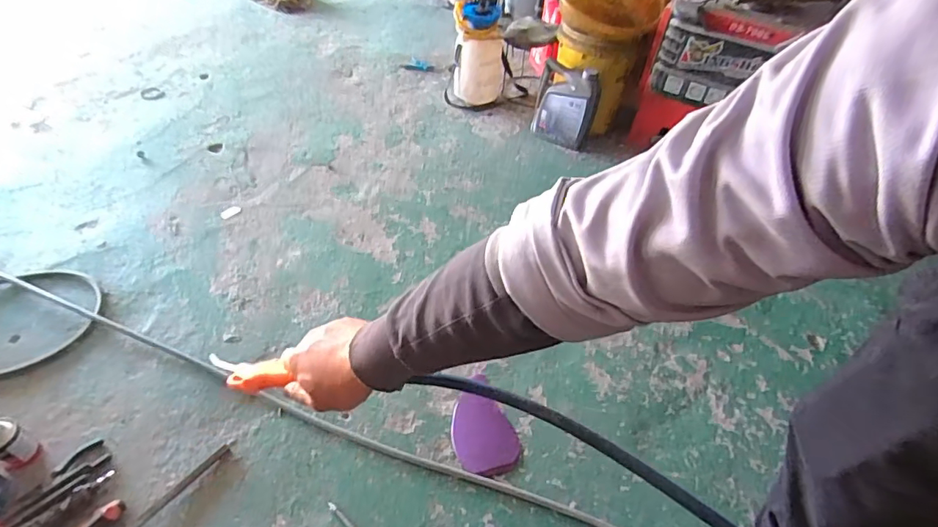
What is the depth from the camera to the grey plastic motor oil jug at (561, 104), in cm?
180.2
